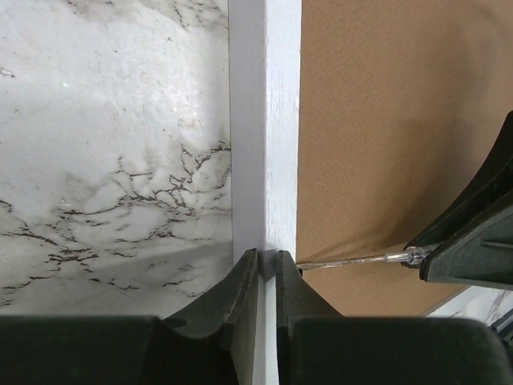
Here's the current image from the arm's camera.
The screwdriver: how far in front of the fingers, along the direction the hand points?
0.025 m
Given the gripper's current pointing direction, how far ahead of the fingertips is the brown board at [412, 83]?
0.110 m
Left or right of the gripper: the screwdriver?
right
